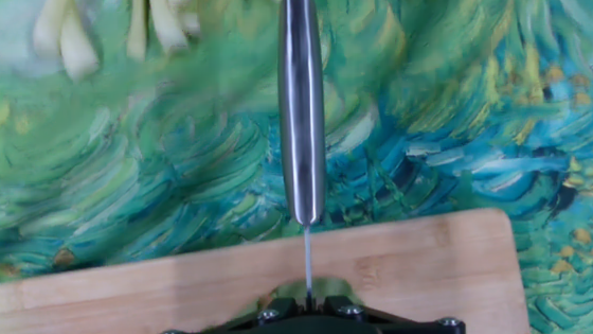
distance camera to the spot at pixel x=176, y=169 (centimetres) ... 30.4
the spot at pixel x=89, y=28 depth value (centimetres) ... 32.0
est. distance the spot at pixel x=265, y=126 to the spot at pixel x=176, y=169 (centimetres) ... 6.2
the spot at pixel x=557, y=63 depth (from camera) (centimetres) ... 30.1
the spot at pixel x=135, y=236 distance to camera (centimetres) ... 30.3
